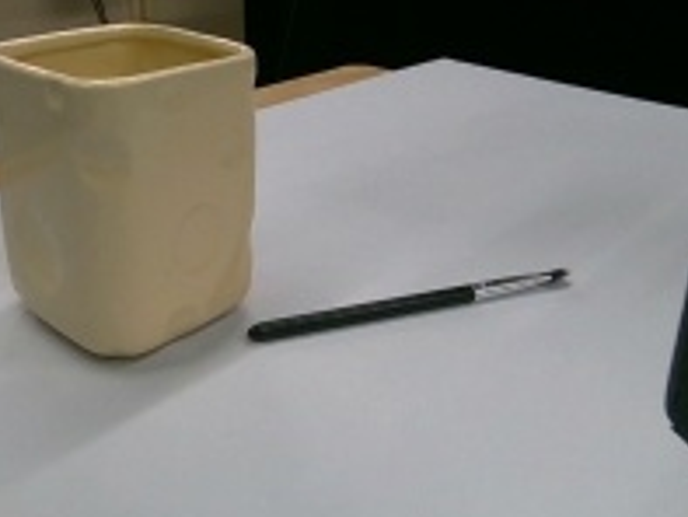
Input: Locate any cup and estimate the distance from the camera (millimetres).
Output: (x=123, y=211), 246 mm
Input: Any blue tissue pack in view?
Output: nope
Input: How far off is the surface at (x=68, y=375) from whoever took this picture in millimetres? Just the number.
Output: 271
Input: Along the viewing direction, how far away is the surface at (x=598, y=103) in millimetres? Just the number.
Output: 633
